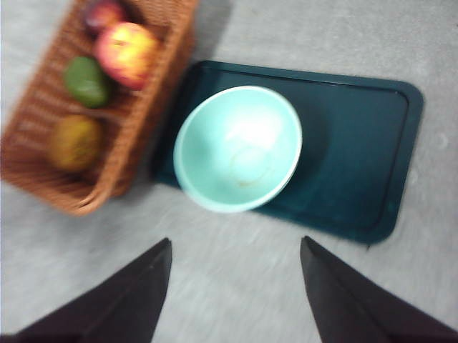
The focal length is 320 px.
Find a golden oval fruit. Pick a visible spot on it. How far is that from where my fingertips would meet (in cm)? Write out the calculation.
Where the fingertips would meet: at (237, 247), depth ≈ 12.3 cm
Golden oval fruit: at (75, 143), depth ≈ 36.7 cm
Ahead = object depth - fingertip depth = 36.7 - 12.3 = 24.4 cm
Right of the fingertips ≈ -18.1 cm
Down from the fingertips ≈ -6.1 cm
Distance = √(ahead² + right² + down²) = √(24.4² + (-18.1)² + (-6.1)²) = 31.0 cm
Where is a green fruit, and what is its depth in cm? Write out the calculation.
Position in the image: (87, 81)
Edges: (71, 95), (102, 71)
Size in the image = √((102 - 71)² + (95 - 71)²) = 39 px
Real size ≈ 5.0 cm
Distance = focal length × real size / size in the image = 320 × 5.0 / 39 = 41.0 cm
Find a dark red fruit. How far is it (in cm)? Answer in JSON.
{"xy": [104, 13], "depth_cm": 40.0}
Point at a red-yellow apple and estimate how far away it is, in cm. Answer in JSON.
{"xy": [125, 52], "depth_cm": 35.4}
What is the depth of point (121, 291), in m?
0.08
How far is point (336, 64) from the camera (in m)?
0.35
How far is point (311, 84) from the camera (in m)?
0.35
